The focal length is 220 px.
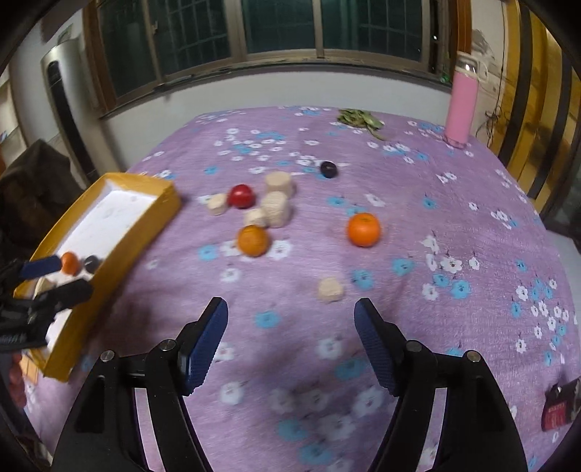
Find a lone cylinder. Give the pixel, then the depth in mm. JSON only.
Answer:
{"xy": [330, 289], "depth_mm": 180}

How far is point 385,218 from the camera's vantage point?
0.797 feet

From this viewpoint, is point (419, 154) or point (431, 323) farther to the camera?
point (419, 154)

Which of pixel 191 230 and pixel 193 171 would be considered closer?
pixel 191 230

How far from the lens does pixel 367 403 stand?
0.408ft

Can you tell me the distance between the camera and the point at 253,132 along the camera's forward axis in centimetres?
44.0

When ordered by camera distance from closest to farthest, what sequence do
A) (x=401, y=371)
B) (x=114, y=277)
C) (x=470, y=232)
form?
(x=401, y=371), (x=114, y=277), (x=470, y=232)

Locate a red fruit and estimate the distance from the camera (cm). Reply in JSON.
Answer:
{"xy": [240, 196], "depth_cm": 25.9}

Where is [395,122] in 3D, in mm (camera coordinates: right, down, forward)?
(272, -302, 460)

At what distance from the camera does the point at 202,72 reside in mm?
1033

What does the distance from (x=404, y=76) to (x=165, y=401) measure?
1.36 meters

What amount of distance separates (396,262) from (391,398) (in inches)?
5.06

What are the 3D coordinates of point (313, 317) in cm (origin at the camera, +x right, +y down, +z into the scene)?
(2.0, 6.2, 17.7)

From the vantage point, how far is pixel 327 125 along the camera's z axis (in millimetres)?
445

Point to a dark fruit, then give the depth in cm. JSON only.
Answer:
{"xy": [329, 169], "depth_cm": 29.4}

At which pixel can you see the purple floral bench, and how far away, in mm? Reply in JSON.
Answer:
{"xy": [472, 203], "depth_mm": 255}

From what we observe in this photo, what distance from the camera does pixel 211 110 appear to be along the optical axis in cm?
116.9

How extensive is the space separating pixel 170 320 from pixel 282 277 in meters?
0.12

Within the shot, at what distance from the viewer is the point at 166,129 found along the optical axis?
4.250 ft

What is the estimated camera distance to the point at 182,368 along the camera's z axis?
0.06 metres

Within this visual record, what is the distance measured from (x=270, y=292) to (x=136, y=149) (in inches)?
77.47
